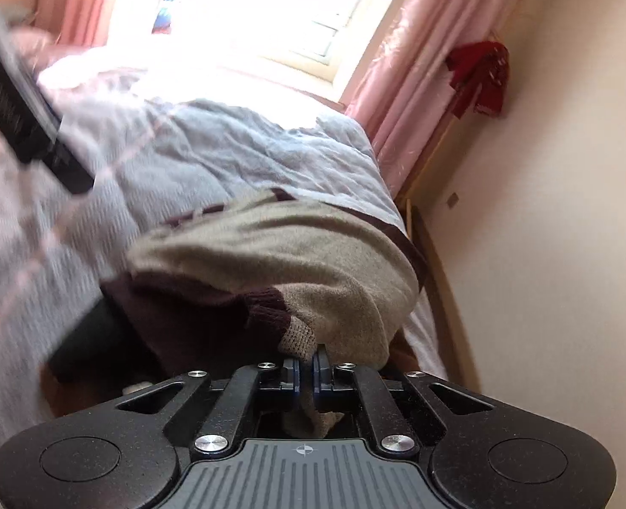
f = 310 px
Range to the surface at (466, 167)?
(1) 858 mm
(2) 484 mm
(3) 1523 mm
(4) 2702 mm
(3) 1523 mm
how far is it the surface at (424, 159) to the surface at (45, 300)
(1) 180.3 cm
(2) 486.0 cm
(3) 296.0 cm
(1) 180.3 cm
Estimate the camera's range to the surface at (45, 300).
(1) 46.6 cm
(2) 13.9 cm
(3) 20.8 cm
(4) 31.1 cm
(3) 20.8 cm
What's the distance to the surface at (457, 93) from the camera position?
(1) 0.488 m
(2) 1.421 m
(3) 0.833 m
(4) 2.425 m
(2) 1.421 m
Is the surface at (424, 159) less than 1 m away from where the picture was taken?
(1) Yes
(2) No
(2) No
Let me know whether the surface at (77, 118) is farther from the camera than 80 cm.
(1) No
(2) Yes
(1) No
